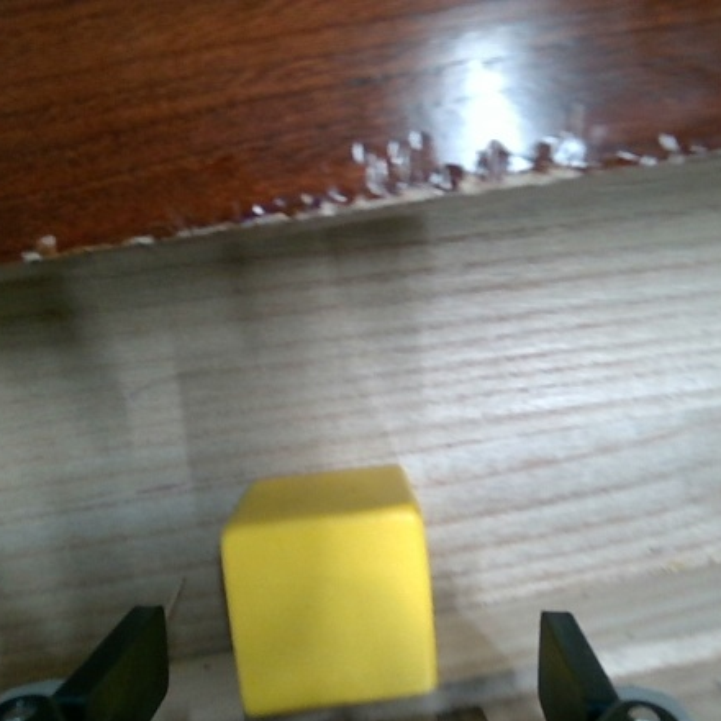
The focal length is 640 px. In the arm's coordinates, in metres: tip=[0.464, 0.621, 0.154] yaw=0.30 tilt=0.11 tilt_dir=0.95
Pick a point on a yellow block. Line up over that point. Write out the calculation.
Yellow block: at (330, 587)
Where the gripper would land: (358, 626)
Gap right in the image ≈ -0.007 m
Gap up in the image ≈ 0.016 m
Image right, in the arm's axes = (cos(yaw), sin(yaw)) = (cos(0.30), sin(0.30)) = (0.955, 0.296)
Image up, in the arm's axes = (-sin(yaw), cos(yaw)) = (-0.296, 0.955)
Move = gap right · image right + gap up · image up = -0.007 · (0.955, 0.296) + 0.016 · (-0.296, 0.955) = (-0.011, 0.013) m
New position = tip + move = (0.464, 0.621) + (-0.011, 0.013) = (0.453, 0.634) m
Length of the move = √((-0.011)² + 0.013²) = 0.017 m
Lined up before the move (within 0.02 m)? 0.017 < 0.02, so yes
